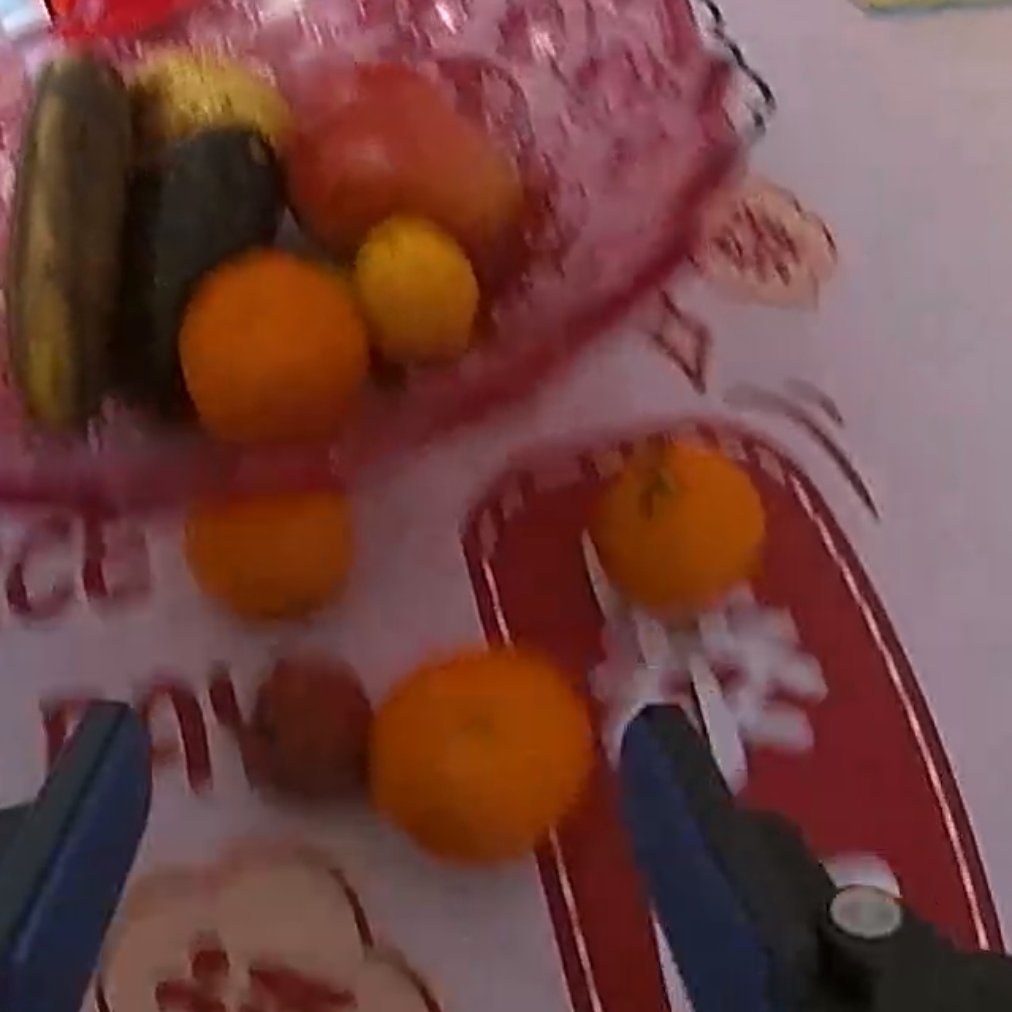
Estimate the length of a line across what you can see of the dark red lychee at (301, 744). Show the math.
Real span ≈ 3.2 cm
Edges: (297, 801), (308, 654)
Span in the image = √((308 − 297)² + (801 − 654)²) = 147 px
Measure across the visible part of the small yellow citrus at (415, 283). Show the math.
Real span ≈ 4.0 cm
Edges: (390, 217), (445, 360)
Span in the image = √((445 − 390)² + (360 − 217)²) = 153 px
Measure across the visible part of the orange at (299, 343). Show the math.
Real span ≈ 4.5 cm
Edges: (181, 354), (369, 338)
Span in the image = √((369 − 181)² + (354 − 338)²) = 189 px
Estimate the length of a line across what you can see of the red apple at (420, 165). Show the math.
Real span ≈ 6.7 cm
Edges: (293, 144), (526, 184)
Span in the image = √((526 − 293)² + (184 − 144)²) = 236 px
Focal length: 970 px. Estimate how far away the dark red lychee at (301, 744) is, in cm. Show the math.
Distance = focal length × real span / span in the image = 970 × 3.2 / 147 = 21.1 cm
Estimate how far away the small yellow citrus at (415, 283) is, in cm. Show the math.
Distance = focal length × real span / span in the image = 970 × 4.0 / 153 = 25.4 cm
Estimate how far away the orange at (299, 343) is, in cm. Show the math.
Distance = focal length × real span / span in the image = 970 × 4.5 / 189 = 23.1 cm
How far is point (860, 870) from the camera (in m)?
0.179
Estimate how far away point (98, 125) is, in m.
0.227
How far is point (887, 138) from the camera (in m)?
0.307
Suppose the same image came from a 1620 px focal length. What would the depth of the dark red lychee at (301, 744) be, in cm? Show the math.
Distance = focal length × real span / span in the image = 1620 × 3.2 / 147 = 35.3 cm
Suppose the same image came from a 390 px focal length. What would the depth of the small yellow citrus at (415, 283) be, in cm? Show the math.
Distance = focal length × real span / span in the image = 390 × 4.0 / 153 = 10.2 cm
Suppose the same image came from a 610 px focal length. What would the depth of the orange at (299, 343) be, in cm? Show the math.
Distance = focal length × real span / span in the image = 610 × 4.5 / 189 = 14.5 cm
